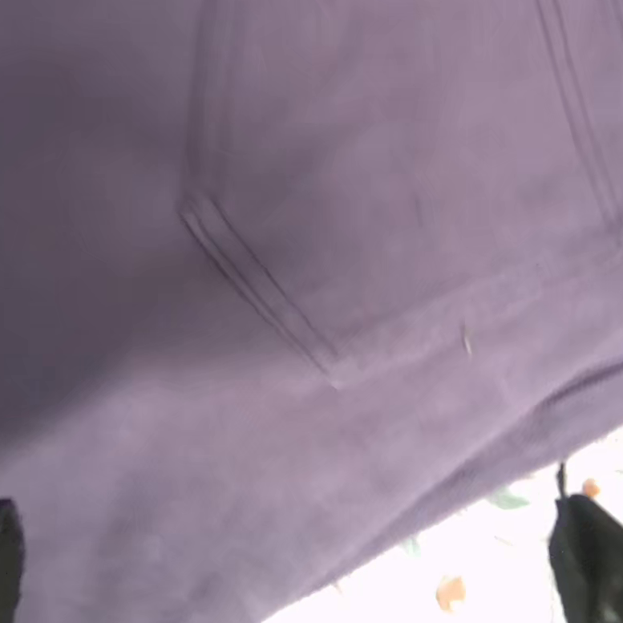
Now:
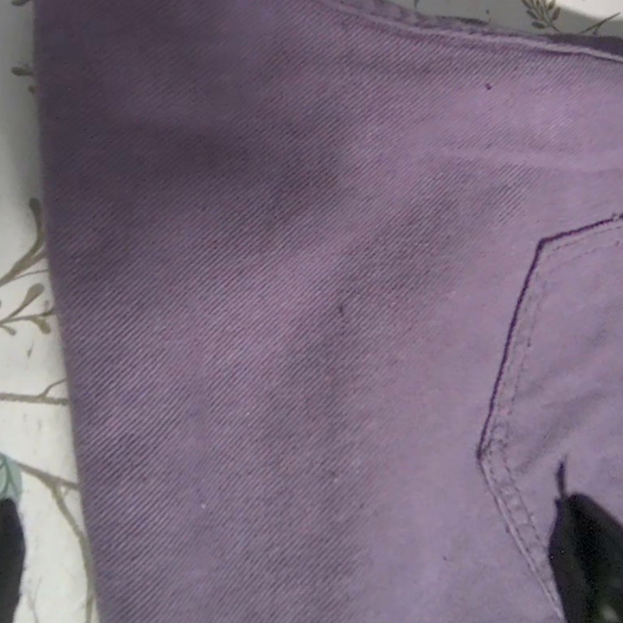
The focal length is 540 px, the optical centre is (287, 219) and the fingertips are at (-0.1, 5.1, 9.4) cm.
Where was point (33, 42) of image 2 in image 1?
out of view
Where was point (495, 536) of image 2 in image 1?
[226, 304]
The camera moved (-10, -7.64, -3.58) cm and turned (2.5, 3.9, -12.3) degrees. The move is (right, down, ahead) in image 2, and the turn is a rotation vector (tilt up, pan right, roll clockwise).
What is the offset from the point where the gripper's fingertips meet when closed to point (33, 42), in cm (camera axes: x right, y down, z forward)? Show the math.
Match in image 1: out of view, so can't triangulate
Depth by eye ≈ 13.9 cm
Right of the camera ≈ -6.6 cm
Down from the camera ≈ -4.3 cm
From the fingertips = (right, down, depth) - fingertips = (-6.6, -4.3, 13.9) - (-0.1, 5.1, 9.4) = (-6.5, -9.4, 4.5) cm
If I closed now, would that point be between the fingertips? no
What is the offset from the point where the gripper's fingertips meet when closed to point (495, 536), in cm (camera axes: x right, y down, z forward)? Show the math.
Match in image 1: (226, 304)
Lens distortion: small
With the camera's turn undone = (226, 304) rotated by (-2.5, -3.9, 12.3) degrees = (168, 310)
Shift in x = 168 - 495 = -327 px
Pixels from centre = 168 - 287 = -119 px
Depth = (focal length * move right - pixels from centre * move ahead) / shift = (540 * (-10) - (-119) * (-3.58)) / (-327) = (-5400 - 426.02) / (-327) = -5826.02 / (-327) = 17.8 cm
Right of the camera ≈ 6.9 cm
Down from the camera ≈ 9.8 cm
From the fingertips = (right, down, depth) - fingertips = (6.9, 9.8, 17.8) - (-0.1, 5.1, 9.4) = (7.0, 4.7, 8.4) cm
If I closed now, would that point be between the fingertips? no
